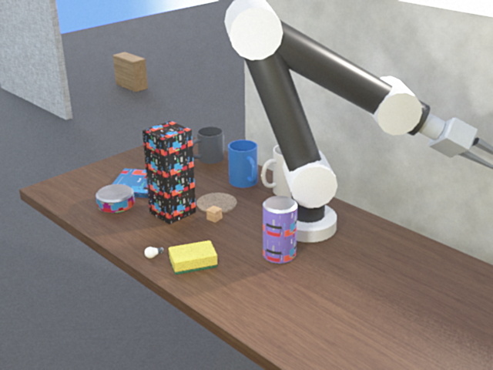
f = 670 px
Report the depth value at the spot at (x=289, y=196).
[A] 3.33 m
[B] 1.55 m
B
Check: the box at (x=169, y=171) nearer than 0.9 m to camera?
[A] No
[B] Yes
A
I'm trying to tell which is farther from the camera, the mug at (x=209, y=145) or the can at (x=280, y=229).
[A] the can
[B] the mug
B
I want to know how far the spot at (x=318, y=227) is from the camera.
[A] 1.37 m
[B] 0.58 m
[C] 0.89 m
A
